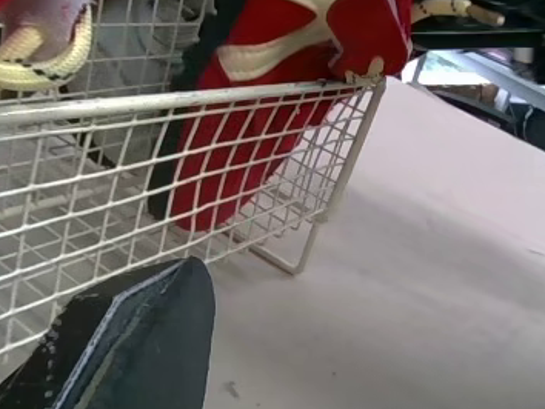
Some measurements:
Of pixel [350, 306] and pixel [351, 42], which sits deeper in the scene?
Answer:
pixel [350, 306]
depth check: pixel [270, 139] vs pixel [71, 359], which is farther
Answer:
pixel [270, 139]
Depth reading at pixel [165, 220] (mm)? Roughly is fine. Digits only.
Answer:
227
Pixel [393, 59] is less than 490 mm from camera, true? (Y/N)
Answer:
Y
